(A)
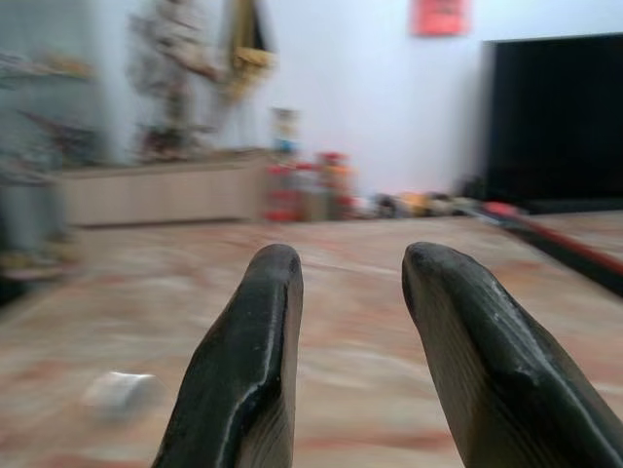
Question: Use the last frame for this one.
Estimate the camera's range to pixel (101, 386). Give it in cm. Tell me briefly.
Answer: Looks like 35.2 centimeters.

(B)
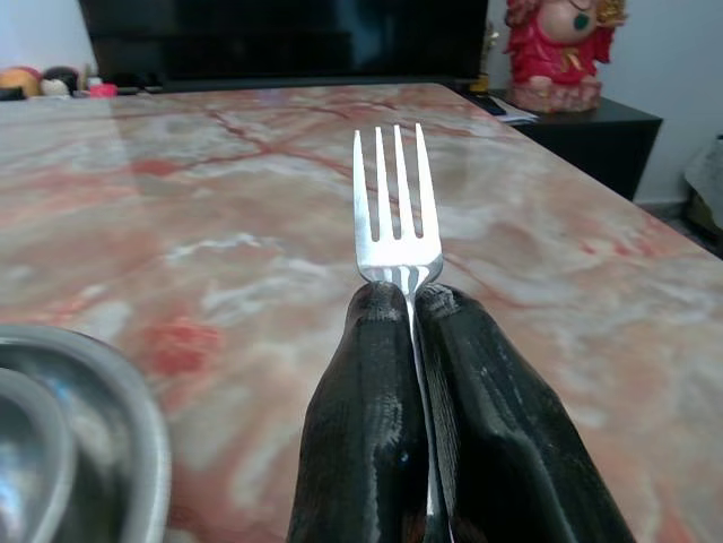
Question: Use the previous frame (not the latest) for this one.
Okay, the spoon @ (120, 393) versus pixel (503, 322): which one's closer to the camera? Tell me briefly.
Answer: The nearer one is pixel (503, 322).

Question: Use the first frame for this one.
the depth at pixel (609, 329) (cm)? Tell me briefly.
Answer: 42.8 centimeters, roughly.

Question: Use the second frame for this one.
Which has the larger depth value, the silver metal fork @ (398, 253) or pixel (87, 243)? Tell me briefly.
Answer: It's pixel (87, 243).

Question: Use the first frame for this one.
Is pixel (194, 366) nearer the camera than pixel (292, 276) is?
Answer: yep

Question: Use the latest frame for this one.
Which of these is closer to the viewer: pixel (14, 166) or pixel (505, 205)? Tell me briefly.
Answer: Pixel (505, 205), I think.

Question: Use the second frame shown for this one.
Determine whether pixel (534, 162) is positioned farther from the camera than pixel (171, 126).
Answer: nope

